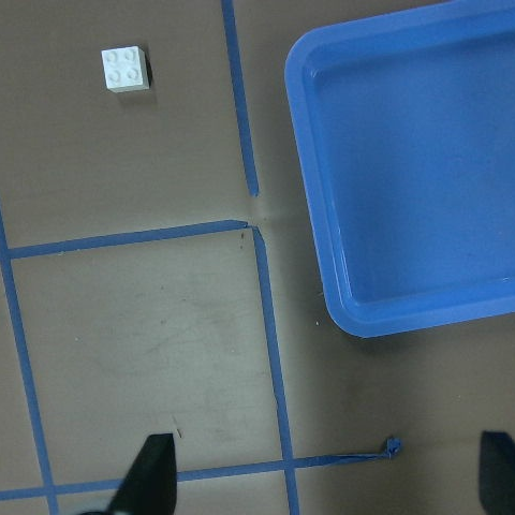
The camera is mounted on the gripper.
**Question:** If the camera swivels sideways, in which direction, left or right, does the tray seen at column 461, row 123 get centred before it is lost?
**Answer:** right

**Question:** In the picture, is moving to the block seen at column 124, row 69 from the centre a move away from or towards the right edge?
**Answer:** away from

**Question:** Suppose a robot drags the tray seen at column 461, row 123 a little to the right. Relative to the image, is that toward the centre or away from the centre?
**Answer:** away from the centre

